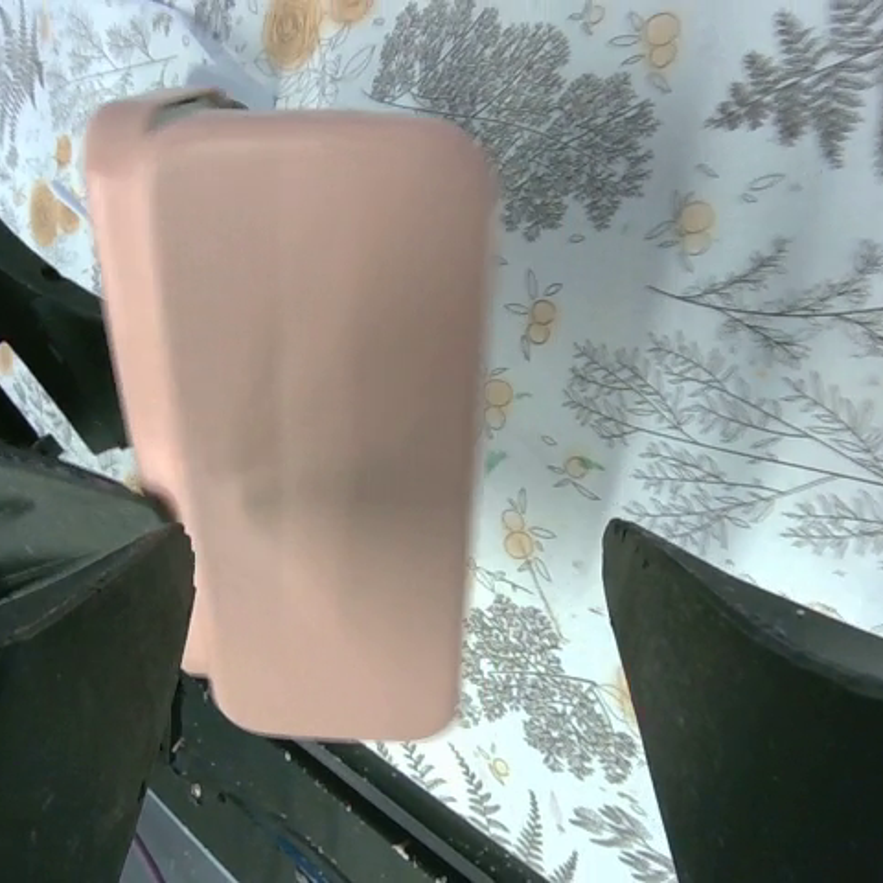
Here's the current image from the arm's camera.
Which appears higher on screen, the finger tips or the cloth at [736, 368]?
In the image, the cloth at [736, 368] appears higher than the finger tips.

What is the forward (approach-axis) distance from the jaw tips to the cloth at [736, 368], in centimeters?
8.3 cm more.

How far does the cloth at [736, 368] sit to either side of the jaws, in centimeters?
10.7 cm right, approximately.

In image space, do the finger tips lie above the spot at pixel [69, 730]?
Yes.

